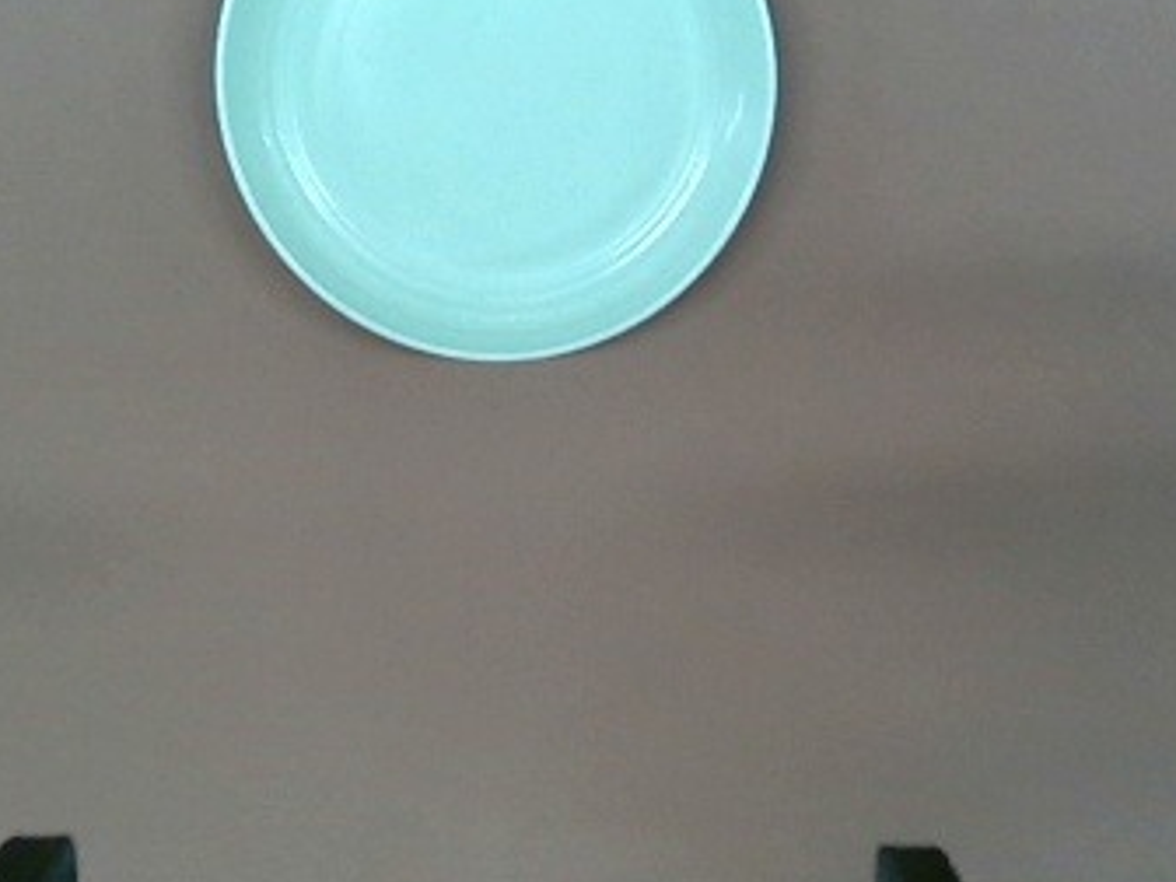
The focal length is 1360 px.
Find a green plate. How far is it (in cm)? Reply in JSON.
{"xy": [498, 75], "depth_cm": 49.9}
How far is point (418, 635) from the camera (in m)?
0.565
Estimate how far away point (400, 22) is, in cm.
49.3
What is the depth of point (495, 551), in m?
0.556
